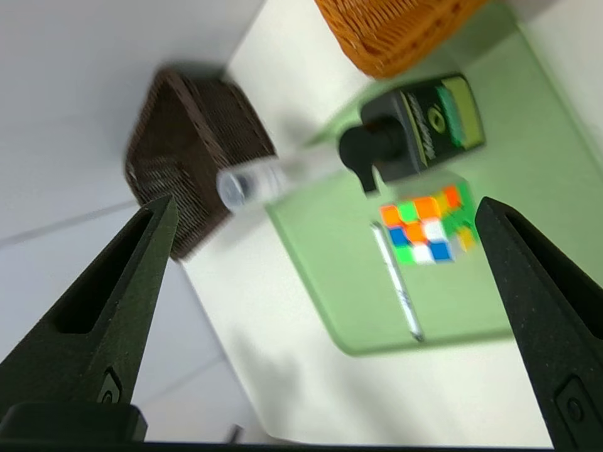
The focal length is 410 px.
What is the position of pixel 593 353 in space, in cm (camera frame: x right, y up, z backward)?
(5.4, -2.4, -7.6)

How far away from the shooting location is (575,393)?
8.2 centimetres

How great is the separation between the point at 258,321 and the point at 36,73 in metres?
0.489

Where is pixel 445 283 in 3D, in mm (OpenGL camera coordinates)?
(143, -57, -411)

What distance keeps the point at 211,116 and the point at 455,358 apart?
1.298ft

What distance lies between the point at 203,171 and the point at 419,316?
0.448 metres

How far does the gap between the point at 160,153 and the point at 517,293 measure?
2.266 ft

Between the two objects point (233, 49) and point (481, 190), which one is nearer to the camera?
point (481, 190)

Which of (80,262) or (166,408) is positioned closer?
(80,262)

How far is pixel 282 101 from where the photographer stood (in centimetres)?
52.3

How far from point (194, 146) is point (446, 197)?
49.4 centimetres

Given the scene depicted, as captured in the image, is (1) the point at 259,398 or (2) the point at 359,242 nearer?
(2) the point at 359,242

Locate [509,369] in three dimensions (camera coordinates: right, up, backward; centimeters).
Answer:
(19.5, -13.4, -38.4)

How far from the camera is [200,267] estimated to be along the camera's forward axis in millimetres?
859

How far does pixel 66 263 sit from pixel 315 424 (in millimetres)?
571

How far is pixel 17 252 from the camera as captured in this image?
755mm

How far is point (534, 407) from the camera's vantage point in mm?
377

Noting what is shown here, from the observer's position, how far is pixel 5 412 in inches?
2.43

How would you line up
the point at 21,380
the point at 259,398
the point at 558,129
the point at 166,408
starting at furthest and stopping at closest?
the point at 166,408 → the point at 259,398 → the point at 558,129 → the point at 21,380

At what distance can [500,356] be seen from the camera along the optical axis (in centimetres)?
38.9

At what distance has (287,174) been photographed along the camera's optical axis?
39.1 cm

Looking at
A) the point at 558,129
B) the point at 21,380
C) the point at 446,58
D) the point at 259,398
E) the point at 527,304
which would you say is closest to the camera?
the point at 21,380

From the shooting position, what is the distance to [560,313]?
0.281 ft
